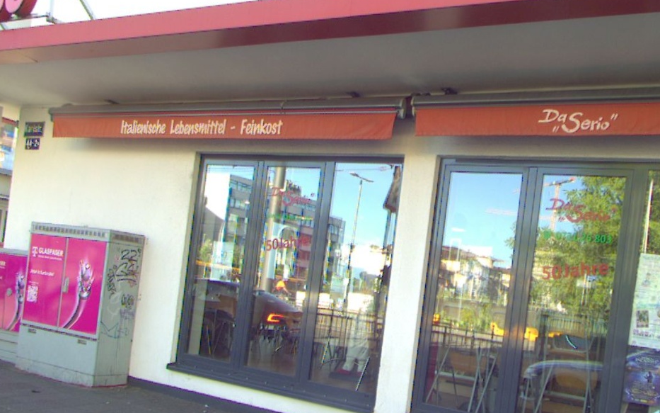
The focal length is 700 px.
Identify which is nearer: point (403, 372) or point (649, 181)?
point (649, 181)

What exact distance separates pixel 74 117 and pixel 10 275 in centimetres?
210

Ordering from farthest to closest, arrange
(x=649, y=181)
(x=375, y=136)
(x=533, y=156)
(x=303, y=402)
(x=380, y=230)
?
(x=380, y=230) → (x=303, y=402) → (x=375, y=136) → (x=533, y=156) → (x=649, y=181)

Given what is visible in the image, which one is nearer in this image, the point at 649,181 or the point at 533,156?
the point at 649,181

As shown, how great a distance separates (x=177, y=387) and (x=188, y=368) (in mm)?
259

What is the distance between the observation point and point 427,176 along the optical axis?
652cm

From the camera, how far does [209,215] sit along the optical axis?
8313 millimetres

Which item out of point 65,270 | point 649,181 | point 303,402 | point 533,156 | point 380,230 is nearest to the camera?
point 649,181

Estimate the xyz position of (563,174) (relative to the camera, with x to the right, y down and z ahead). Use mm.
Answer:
(1971, -256, 5859)

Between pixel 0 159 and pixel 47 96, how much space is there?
2064cm

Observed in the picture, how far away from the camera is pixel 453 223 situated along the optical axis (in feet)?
21.9

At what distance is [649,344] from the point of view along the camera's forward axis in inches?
210

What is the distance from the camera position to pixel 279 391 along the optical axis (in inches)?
275

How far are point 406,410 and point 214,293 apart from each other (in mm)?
4799

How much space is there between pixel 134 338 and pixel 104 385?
630 mm

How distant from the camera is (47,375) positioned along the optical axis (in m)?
8.19

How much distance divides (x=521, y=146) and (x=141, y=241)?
4548 millimetres

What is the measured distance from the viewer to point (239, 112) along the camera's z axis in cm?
738

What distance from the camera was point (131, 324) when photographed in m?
8.20

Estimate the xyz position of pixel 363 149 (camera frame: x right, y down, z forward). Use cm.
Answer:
(33, -52, 693)

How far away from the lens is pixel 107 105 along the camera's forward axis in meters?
9.12

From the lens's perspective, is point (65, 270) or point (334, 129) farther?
point (65, 270)

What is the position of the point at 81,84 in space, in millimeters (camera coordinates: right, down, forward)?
(-2783, -1289, 8295)
